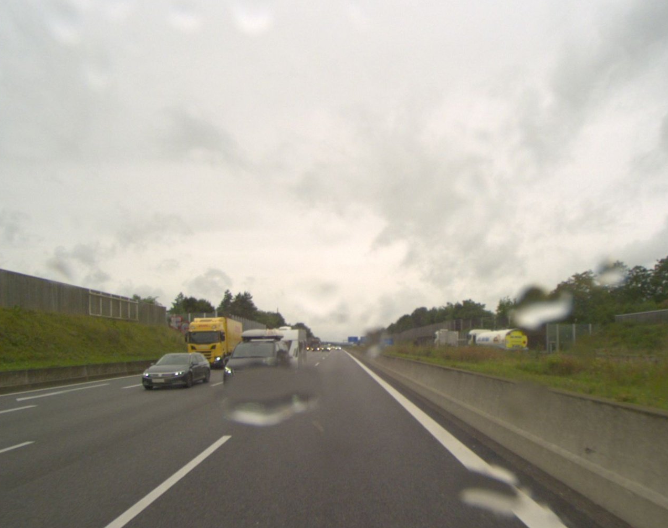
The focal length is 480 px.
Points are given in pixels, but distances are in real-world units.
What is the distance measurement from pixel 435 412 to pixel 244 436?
4.54 metres

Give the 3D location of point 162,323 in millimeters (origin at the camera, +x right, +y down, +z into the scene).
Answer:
(-21861, 7752, 60808)

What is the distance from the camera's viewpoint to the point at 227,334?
3709cm

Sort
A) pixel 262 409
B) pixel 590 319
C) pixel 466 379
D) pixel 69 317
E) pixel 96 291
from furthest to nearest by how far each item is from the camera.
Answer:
pixel 590 319 → pixel 96 291 → pixel 69 317 → pixel 262 409 → pixel 466 379

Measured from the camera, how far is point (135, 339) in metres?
43.3

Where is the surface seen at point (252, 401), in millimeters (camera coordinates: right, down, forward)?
(-2553, 4262, 14386)

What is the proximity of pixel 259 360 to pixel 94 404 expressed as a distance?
17.8 ft

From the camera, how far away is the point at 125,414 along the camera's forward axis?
1218 cm

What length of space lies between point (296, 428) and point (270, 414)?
2252mm

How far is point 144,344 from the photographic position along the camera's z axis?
4394 centimetres

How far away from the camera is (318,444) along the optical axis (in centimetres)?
762

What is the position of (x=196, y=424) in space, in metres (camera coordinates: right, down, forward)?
(-3.02, 3.51, 10.05)

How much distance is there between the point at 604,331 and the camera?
54131mm

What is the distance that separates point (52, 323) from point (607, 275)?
244 feet

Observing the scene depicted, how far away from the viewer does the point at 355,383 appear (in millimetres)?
19557

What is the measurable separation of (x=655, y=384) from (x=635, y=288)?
74786mm

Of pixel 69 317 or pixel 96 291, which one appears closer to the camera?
pixel 69 317

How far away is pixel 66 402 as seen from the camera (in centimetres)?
1566

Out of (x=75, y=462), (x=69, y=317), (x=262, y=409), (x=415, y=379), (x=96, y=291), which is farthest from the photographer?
(x=96, y=291)

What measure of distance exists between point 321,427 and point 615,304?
200 feet

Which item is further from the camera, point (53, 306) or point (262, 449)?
point (53, 306)

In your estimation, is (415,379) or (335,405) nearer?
(335,405)

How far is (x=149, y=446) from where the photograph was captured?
25.9 ft
